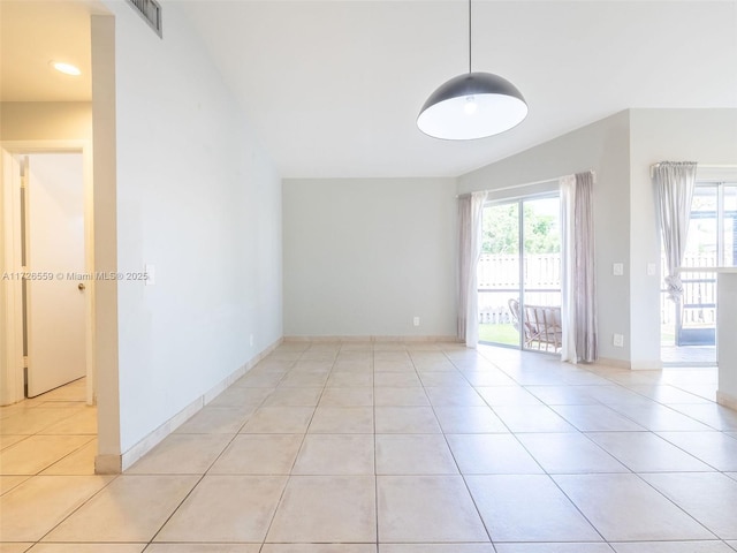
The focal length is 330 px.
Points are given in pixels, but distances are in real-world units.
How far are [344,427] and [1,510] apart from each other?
5.74 feet

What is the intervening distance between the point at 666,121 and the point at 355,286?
4392mm

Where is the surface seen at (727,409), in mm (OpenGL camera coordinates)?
(2887, -1071, -2629)

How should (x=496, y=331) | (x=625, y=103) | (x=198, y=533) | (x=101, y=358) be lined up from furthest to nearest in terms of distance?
(x=496, y=331) → (x=625, y=103) → (x=101, y=358) → (x=198, y=533)

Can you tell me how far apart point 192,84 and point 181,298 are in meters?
1.71

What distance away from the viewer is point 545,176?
428 cm

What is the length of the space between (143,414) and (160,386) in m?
0.20

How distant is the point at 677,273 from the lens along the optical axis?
3623 millimetres

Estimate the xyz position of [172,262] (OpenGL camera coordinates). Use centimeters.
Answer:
(-140, 10, -232)

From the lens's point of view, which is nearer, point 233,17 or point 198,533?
point 198,533

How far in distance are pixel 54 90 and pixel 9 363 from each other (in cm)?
236

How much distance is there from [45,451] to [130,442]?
0.71m

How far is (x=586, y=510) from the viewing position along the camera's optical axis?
4.94 feet

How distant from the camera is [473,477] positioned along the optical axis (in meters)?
1.76

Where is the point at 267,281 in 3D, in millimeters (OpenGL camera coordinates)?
(-1424, -73, -4617)

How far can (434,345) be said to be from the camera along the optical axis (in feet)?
17.1

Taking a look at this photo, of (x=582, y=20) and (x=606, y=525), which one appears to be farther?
(x=582, y=20)

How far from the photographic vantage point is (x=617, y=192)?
147 inches

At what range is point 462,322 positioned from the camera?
17.2ft

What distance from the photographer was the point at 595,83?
320cm

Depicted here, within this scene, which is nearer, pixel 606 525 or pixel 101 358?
pixel 606 525

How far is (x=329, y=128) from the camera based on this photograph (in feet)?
12.9

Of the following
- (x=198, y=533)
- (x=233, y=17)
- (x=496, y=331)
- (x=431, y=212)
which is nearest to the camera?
(x=198, y=533)
